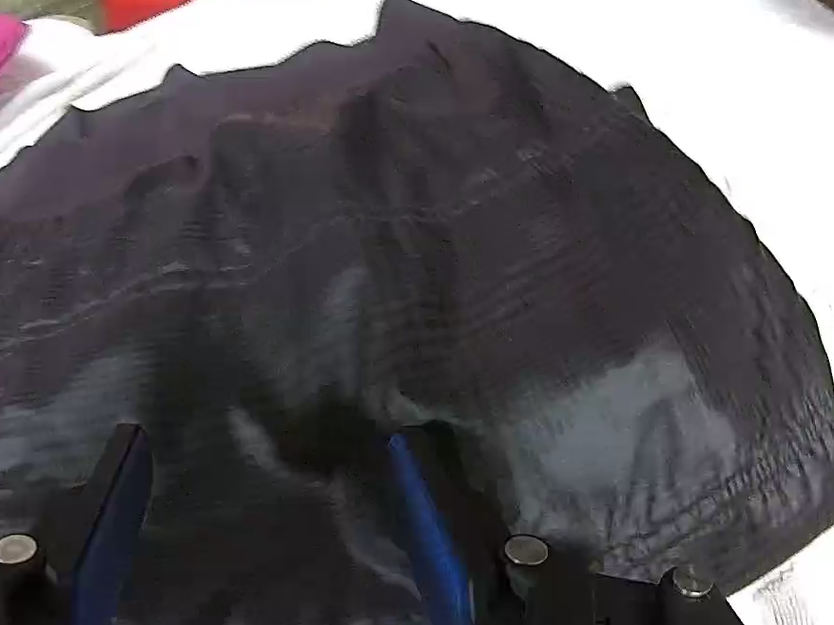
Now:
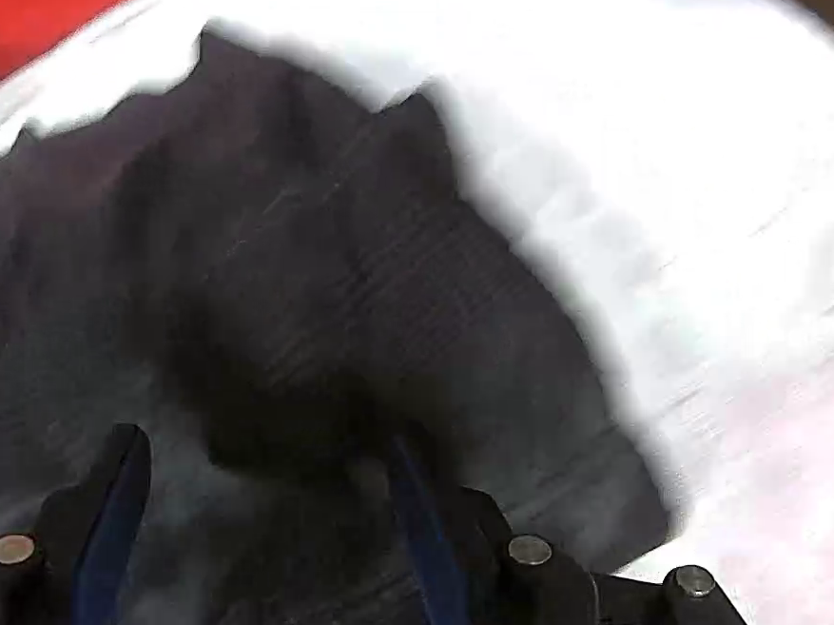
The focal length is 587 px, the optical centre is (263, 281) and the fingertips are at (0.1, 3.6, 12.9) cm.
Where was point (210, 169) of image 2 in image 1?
[440, 119]
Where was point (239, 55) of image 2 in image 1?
[440, 20]
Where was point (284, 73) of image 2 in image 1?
[503, 41]
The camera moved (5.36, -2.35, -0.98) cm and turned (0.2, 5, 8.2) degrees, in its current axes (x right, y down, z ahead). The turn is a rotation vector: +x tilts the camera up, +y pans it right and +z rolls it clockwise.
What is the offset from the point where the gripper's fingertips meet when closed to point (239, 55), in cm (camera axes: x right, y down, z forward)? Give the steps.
Match in image 1: (440, 20)
Lens distortion: too large to triangulate
Estimated depth ≈ 26.7 cm
Right of the camera ≈ -1.2 cm
Down from the camera ≈ -10.9 cm
From the fingertips = (right, down, depth) - fingertips = (-1.2, -10.9, 26.7) - (0.1, 3.6, 12.9) = (-1.3, -14.5, 13.8) cm
Between the fingers? no
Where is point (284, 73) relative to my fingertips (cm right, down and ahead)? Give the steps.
Match in image 1: (503, 41)
Lens distortion: too large to triangulate
Estimated depth ≈ 22.9 cm
Right of the camera ≈ 0.9 cm
Down from the camera ≈ -8.5 cm
From the fingertips = (right, down, depth) - fingertips = (0.9, -8.5, 22.9) - (0.1, 3.6, 12.9) = (0.8, -12.1, 10.0) cm
Between the fingers? no
